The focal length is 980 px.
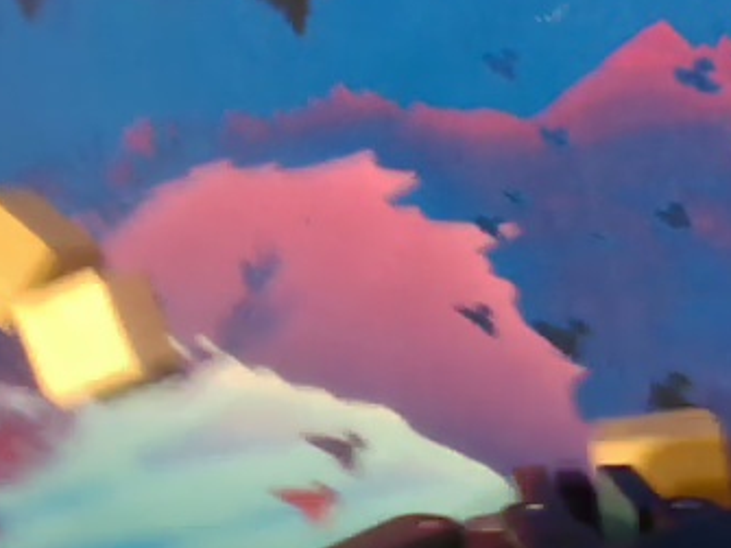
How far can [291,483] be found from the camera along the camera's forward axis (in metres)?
0.31

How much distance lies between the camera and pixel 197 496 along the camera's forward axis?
31.9 cm

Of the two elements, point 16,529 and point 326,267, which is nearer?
point 326,267

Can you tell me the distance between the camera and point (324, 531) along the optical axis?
0.31 metres

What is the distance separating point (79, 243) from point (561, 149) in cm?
15.2

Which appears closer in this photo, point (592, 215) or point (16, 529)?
point (592, 215)

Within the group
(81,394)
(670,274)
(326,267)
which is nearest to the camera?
(670,274)

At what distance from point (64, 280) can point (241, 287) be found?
0.179ft

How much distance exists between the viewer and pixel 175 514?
1.054 feet

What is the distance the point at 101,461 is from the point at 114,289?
6.4 centimetres

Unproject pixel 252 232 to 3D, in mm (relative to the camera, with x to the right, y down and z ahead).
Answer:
(-36, -13, 312)

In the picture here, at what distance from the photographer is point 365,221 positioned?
0.995 feet

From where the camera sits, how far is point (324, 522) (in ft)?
1.02

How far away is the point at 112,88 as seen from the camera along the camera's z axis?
12.62 inches

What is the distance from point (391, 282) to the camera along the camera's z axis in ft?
0.99

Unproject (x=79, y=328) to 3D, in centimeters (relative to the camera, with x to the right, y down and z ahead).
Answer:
(-8.4, 1.6, 29.4)

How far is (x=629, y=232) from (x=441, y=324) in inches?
2.44

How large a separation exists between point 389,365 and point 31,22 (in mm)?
161

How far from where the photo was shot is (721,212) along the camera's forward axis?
279 mm

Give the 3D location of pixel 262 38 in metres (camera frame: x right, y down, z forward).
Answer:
(-0.032, -0.073, 0.308)

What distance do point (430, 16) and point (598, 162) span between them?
0.220 ft

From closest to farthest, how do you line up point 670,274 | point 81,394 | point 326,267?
point 670,274
point 326,267
point 81,394
